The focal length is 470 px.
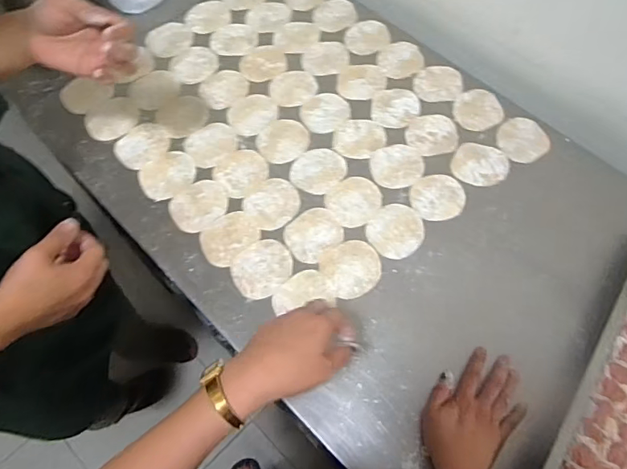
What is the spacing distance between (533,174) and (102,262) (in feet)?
2.010

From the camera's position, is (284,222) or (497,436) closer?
(497,436)

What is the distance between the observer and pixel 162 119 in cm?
76.4

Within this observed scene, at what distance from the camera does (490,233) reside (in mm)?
684

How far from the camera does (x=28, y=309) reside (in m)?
0.457

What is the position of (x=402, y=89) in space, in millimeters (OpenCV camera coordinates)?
(151, -246, 798)

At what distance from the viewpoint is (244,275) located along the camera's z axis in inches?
25.58

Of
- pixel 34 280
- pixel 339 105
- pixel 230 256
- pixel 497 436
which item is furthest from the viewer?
pixel 339 105

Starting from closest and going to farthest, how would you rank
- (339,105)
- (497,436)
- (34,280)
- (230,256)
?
(34,280) → (497,436) → (230,256) → (339,105)

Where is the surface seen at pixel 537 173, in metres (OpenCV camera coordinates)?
(0.340, -0.093, 0.714)

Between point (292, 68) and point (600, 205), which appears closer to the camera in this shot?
point (600, 205)

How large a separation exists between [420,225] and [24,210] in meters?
0.530

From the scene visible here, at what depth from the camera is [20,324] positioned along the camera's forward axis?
18.01 inches

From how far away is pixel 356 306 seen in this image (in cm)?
62.6

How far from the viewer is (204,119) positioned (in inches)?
30.10

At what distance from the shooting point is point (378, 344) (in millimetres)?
611

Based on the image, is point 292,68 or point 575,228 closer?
point 575,228

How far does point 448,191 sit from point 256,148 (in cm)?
30.1

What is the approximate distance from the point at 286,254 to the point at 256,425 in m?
0.776

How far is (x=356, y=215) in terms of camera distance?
0.688 meters

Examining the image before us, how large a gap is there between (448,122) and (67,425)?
827 millimetres

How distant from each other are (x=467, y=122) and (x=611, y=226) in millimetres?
260

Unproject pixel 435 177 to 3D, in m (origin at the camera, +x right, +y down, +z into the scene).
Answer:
(0.185, -0.086, 0.717)
